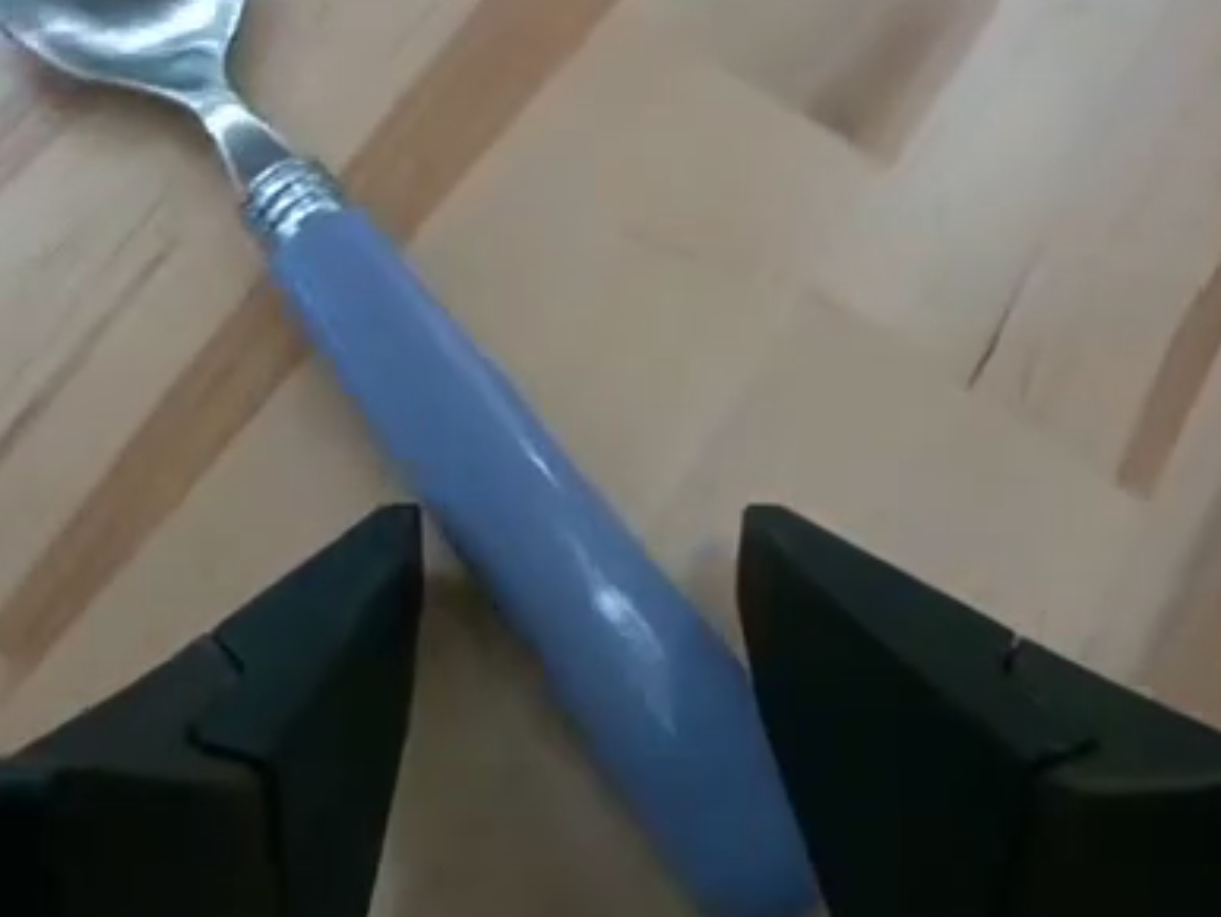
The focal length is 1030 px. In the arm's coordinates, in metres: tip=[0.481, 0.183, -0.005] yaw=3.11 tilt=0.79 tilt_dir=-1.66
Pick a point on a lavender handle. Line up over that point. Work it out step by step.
Lavender handle: pixel (428, 403)
Spot straight below the gripper: (595, 558)
Error right in the image ≈ -0.017 m
Error up in the image ≈ 0.014 m
Image right, in the arm's axes = (cos(yaw), sin(yaw)) = (cos(3.11), sin(3.11)) = (-1.000, 0.032)
Image up, in the arm's axes = (-sin(yaw), cos(yaw)) = (-0.032, -1.000)
Move = error right * image right + error up * image up = -0.017 * (-1.000, 0.032) + 0.014 * (-0.032, -1.000) = (0.017, -0.015) m
Goal = tip + move = (0.481, 0.183) + (0.017, -0.015) = (0.498, 0.168) m
Distance to move = sqrt(0.017^2 + (-0.015)^2) = 0.023 m
Lined up before the move (within 0.02 m)? 0.023 >= 0.02, so no
